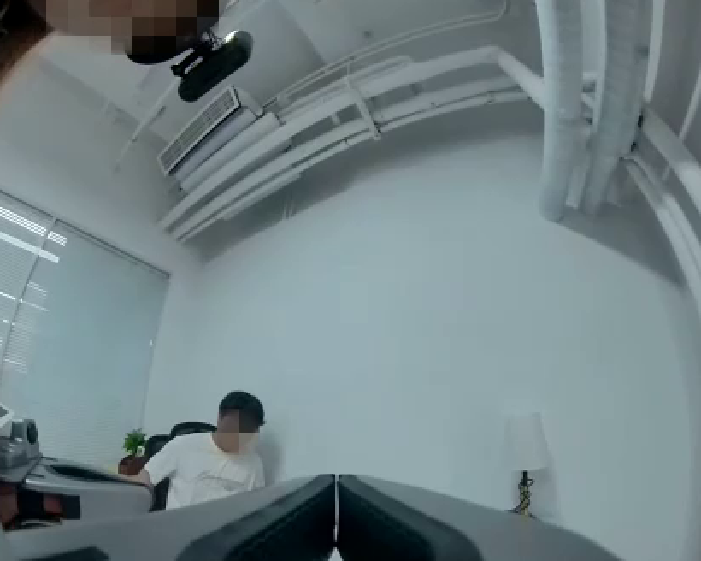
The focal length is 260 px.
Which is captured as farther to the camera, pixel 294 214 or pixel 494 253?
pixel 294 214

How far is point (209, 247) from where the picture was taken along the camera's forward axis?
2285 millimetres

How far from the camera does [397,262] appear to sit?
1.27m

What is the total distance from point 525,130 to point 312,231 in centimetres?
143.9

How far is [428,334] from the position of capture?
3.373ft

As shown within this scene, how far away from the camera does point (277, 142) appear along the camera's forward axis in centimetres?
148.1

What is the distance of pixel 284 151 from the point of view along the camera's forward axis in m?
1.60

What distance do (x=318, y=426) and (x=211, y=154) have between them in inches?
71.41

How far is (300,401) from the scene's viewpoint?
3.719ft

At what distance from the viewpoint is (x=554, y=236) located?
98.2cm

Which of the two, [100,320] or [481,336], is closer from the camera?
[481,336]

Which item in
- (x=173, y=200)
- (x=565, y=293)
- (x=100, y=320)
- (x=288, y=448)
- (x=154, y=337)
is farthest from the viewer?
(x=173, y=200)

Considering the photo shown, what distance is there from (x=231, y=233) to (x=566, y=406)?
2495 millimetres

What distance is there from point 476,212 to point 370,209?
58.8 centimetres

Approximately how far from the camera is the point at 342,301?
51.09 inches

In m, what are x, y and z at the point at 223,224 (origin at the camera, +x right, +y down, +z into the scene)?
(-1.203, -0.566, 2.355)

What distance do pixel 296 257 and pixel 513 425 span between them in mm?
1419

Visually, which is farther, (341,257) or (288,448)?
(341,257)

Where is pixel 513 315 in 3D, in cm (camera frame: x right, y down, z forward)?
(63.6, 11.4, 91.2)

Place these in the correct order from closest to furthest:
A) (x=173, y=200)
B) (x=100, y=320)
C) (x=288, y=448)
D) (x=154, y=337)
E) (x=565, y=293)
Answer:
(x=565, y=293) → (x=288, y=448) → (x=100, y=320) → (x=154, y=337) → (x=173, y=200)

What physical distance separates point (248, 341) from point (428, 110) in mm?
1675

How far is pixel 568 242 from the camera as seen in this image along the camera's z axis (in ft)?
3.10

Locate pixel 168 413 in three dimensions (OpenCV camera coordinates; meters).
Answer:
(-1.324, 0.897, 1.444)
